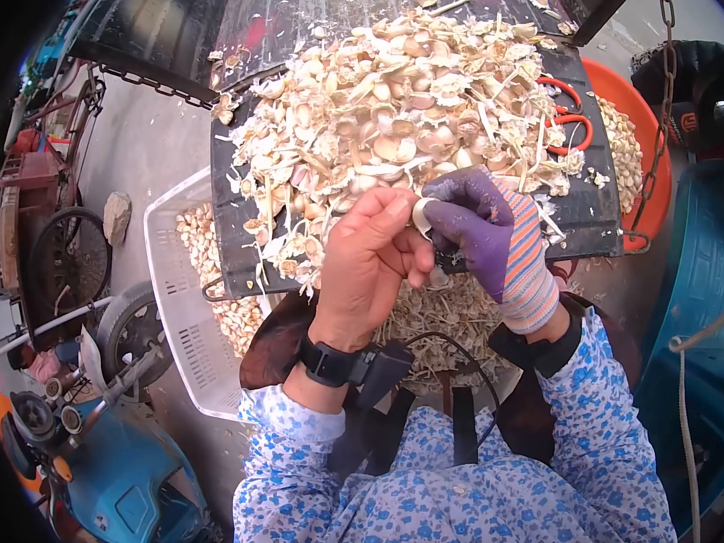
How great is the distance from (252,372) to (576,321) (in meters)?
0.332

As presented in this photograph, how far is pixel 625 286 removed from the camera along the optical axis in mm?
555

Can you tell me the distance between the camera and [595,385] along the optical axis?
0.538ft

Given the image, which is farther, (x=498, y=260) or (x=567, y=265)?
(x=567, y=265)

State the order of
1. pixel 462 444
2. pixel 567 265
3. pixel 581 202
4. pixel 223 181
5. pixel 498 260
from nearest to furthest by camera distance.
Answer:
pixel 498 260
pixel 581 202
pixel 462 444
pixel 223 181
pixel 567 265

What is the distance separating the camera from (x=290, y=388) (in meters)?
0.232

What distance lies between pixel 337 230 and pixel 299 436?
188 millimetres

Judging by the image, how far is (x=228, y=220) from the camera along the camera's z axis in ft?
1.149

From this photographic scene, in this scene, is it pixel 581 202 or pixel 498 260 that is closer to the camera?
pixel 498 260

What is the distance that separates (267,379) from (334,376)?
10.4cm

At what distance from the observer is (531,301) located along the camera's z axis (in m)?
0.171

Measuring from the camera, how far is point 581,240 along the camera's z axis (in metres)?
0.247

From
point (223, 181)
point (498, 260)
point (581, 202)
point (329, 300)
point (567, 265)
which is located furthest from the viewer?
point (567, 265)

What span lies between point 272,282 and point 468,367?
58.0cm

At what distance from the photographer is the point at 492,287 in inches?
6.98

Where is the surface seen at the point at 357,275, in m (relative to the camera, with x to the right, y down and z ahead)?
(-0.003, 0.003, 0.195)

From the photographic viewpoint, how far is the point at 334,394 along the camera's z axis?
0.764ft

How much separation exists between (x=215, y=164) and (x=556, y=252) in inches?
18.13

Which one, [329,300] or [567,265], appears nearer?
[329,300]

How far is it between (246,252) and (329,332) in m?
0.195

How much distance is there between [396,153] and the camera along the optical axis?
25.1 cm

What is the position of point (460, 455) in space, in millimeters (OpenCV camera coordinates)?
(123, 243, 291)

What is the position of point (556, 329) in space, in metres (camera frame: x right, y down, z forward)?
(0.148, 0.045, 0.172)
